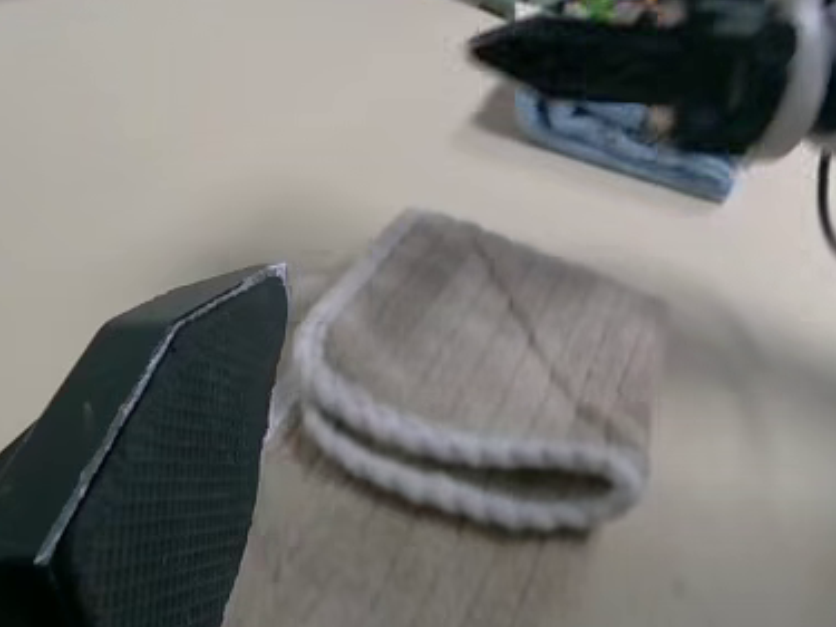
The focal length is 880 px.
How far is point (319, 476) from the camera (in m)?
0.256
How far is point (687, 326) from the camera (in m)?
0.396
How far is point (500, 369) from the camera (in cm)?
32.4
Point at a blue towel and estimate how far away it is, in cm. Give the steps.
Location: (600, 134)
Endpoints: (515, 102), (734, 171)
Size in pixels = sqrt((734 - 515)**2 + (171 - 102)**2) = 230 px
Physical size ~ 14.4 cm
Depth = focal length * physical size / size in pixels = 880 * 14.4 / 230 = 55.1 cm
